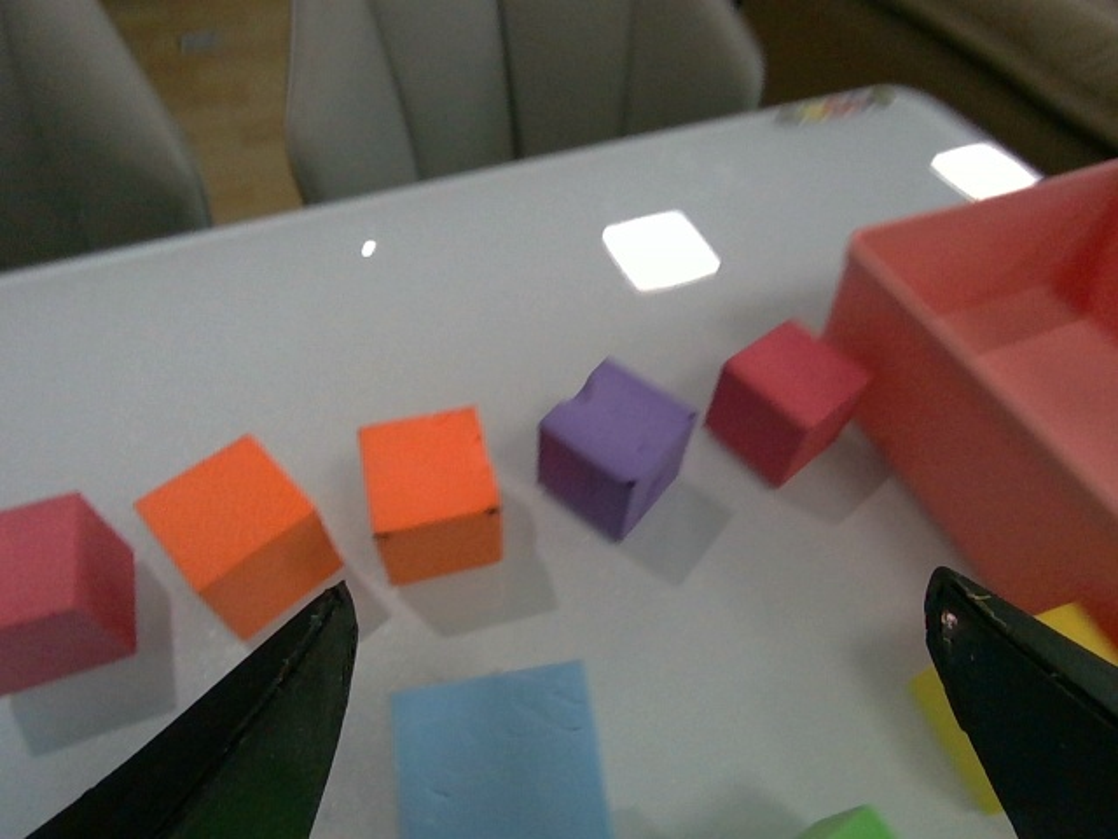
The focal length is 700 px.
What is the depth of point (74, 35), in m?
0.528
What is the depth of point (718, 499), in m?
0.396
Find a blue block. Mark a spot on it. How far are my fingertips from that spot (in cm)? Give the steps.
Where the fingertips would meet: pixel (619, 576), depth ≈ 10.2 cm
Blue block: pixel (495, 750), depth ≈ 20.6 cm
Ahead = object depth − fingertip depth = 20.6 − 10.2 = 10.4 cm
Right of the fingertips ≈ -2.8 cm
Down from the fingertips ≈ 7.4 cm
Straight-line distance = √(ahead² + right² + down²) = √(10.4² + (-2.8)² + 7.4²) = 13.1 cm
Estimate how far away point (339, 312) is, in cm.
47.0
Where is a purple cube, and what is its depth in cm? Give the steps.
Position in the image: (612, 441)
Edges: (566, 502), (656, 388)
Size in the image = √((656 − 566)² + (502 − 388)²) = 145 px
True size ≈ 7.7 cm
Distance = focal length × true size / size in the image = 700 × 7.7 / 145 = 37.2 cm
